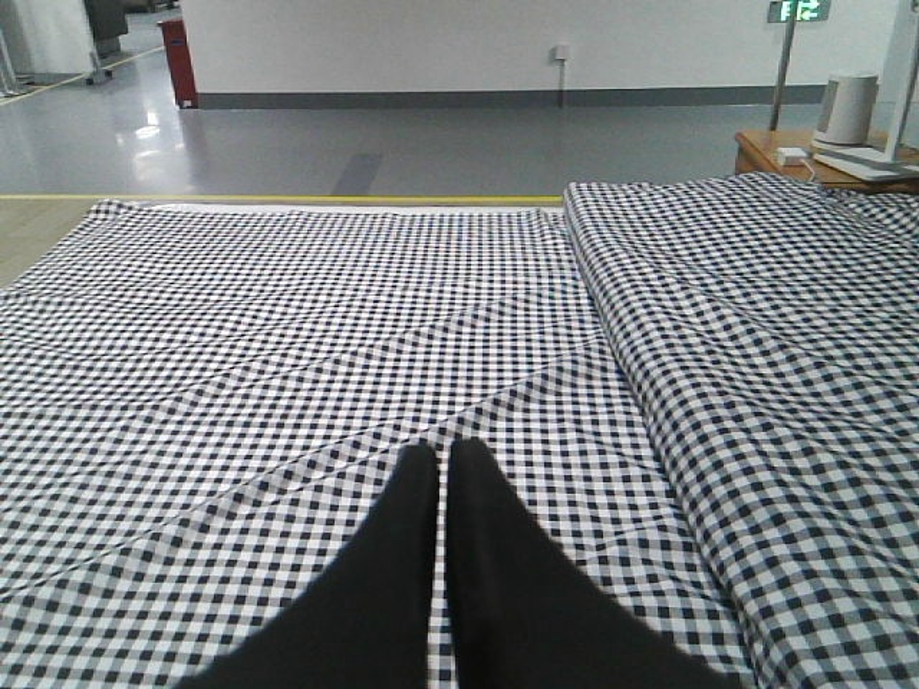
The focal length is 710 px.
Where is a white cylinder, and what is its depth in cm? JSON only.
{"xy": [850, 94], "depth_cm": 179.2}
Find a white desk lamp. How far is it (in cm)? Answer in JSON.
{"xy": [866, 164], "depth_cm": 169.9}
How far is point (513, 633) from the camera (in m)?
0.066
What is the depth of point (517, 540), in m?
0.085
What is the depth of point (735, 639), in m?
0.585
